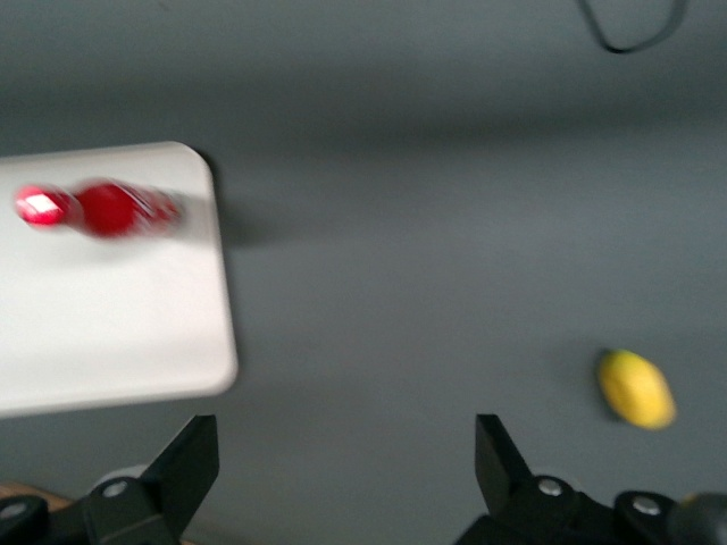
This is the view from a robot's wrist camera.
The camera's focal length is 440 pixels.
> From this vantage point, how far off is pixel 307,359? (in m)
Approx. 0.479m.
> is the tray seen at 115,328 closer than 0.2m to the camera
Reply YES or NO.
NO.
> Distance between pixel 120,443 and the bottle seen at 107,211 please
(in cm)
Approx. 29.6cm.
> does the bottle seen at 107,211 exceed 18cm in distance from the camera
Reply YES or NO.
YES.
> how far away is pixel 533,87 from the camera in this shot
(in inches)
Approx. 18.2in.
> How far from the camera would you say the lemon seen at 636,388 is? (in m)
Approx. 0.449m.
